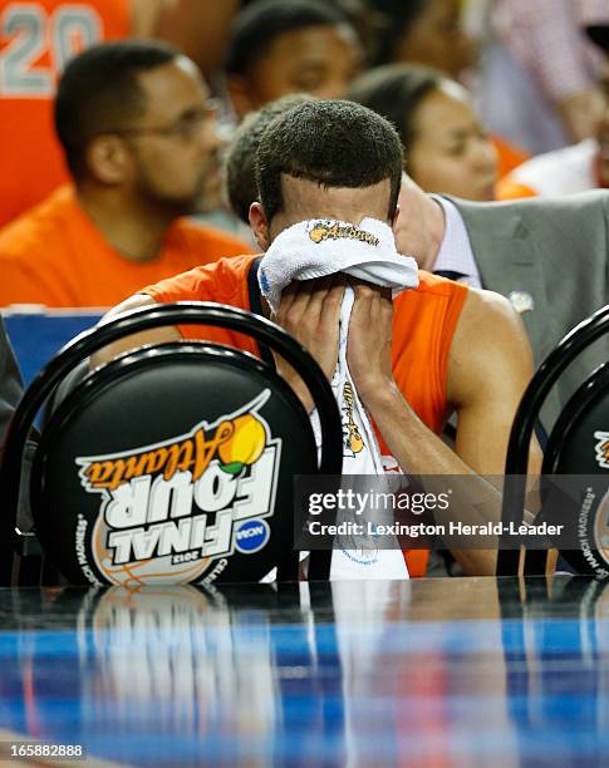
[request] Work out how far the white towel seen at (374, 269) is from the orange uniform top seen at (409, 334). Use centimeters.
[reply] Best guess: 28 centimeters.
